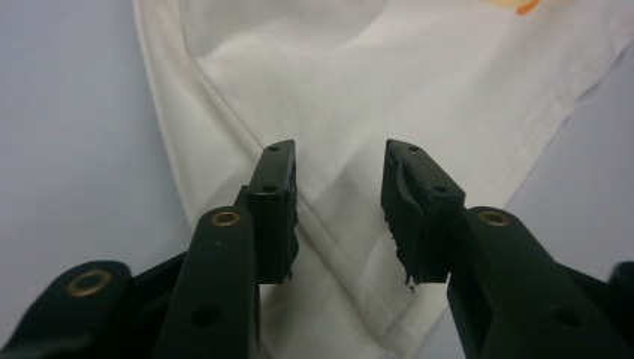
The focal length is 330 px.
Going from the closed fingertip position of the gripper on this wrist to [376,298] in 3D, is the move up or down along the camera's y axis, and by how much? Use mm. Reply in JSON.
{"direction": "down", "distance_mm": 41}

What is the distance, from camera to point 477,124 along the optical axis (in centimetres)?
14.3

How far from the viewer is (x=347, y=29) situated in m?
0.143

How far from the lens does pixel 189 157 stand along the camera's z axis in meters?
0.103

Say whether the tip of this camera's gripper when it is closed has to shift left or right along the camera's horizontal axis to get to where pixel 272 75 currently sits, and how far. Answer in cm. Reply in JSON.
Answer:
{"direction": "left", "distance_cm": 2.2}

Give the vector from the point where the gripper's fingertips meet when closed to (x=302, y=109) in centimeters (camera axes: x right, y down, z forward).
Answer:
(-1.0, -2.2, 1.7)

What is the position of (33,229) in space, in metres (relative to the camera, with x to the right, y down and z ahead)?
(-0.084, 0.015, 0.096)

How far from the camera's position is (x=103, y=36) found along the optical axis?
123mm

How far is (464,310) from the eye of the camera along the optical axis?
0.224ft

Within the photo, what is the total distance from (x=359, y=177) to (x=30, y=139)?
111 mm

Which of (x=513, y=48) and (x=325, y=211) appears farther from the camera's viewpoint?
(x=513, y=48)

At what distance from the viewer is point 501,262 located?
60 millimetres

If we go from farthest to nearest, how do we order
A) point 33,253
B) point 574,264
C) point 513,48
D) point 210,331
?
1. point 513,48
2. point 574,264
3. point 33,253
4. point 210,331

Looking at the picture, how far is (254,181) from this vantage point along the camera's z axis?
8.2 cm

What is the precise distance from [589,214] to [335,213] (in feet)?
0.377

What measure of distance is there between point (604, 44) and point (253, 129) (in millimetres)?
204

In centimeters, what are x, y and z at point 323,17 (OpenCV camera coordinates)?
(0.3, -7.2, 14.3)

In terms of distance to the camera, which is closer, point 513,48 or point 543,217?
point 543,217

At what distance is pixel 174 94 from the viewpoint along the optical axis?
0.355ft

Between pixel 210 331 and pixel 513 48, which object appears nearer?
pixel 210 331

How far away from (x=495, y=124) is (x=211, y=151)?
12.3 centimetres

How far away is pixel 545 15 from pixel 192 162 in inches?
8.17

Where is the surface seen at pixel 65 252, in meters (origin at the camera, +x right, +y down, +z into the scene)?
(-0.074, 0.021, 0.095)

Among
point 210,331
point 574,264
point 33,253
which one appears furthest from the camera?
point 574,264

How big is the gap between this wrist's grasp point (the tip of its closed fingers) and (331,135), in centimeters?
2.1

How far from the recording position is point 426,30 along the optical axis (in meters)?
0.159

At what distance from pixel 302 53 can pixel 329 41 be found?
15mm
